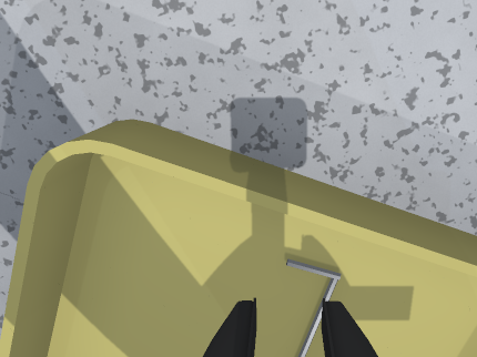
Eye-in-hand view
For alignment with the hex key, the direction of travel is right.
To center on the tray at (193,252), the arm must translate left.
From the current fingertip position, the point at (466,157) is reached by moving 9.3 centimetres to the right, 2.0 centimetres up and 9.4 centimetres forward.
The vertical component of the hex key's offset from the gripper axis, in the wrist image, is 7.1 centimetres down.
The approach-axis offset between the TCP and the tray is 8.7 centimetres.
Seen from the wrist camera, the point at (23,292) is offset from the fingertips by 11.4 centimetres to the left.
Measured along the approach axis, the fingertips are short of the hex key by 8.3 centimetres.
